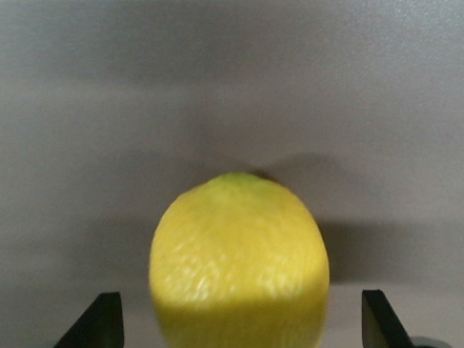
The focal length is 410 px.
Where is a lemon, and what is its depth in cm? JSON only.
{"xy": [240, 258], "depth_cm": 12.7}
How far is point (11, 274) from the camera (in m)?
0.192
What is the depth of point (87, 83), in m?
0.159
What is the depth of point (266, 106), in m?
0.157
